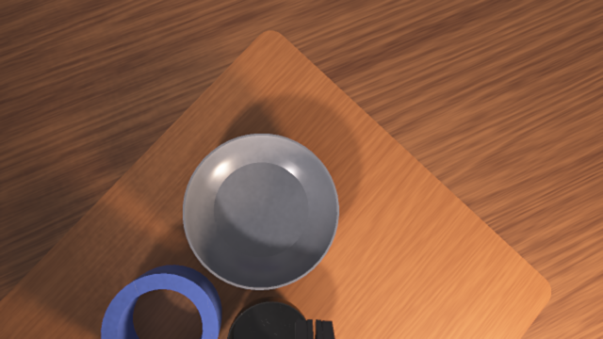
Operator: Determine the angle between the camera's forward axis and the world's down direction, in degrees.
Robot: 8
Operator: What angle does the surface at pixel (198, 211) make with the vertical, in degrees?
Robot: 44
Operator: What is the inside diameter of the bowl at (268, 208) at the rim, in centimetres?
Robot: 15
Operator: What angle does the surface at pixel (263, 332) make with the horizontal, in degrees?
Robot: 0
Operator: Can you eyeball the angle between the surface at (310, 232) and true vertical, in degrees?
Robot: 56
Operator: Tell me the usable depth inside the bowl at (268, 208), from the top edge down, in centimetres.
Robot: 4
